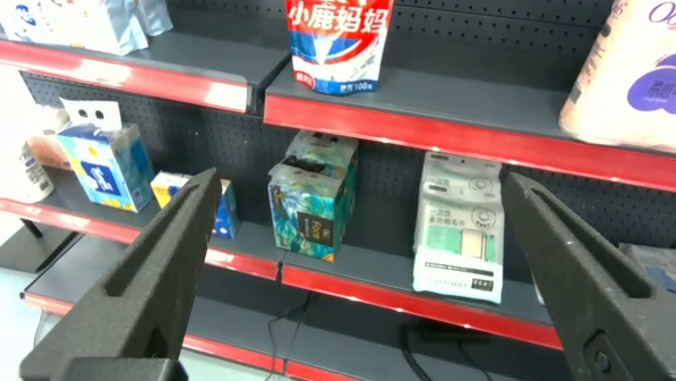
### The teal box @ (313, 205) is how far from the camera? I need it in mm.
686 mm

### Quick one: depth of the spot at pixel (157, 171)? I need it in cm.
102.3 cm

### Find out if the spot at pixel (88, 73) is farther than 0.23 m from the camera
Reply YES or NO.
YES

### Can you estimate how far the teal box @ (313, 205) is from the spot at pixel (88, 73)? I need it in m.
0.411 m

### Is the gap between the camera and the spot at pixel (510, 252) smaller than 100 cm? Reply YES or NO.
YES

